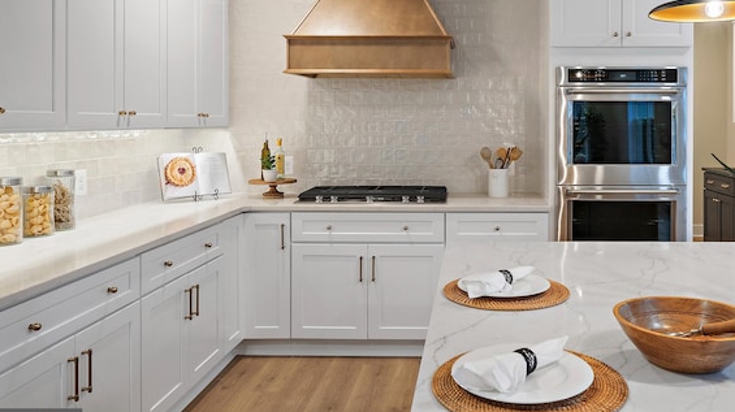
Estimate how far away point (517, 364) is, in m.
1.111
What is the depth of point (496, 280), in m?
1.679
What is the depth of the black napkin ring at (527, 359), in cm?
114.2
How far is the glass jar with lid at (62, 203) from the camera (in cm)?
277.9
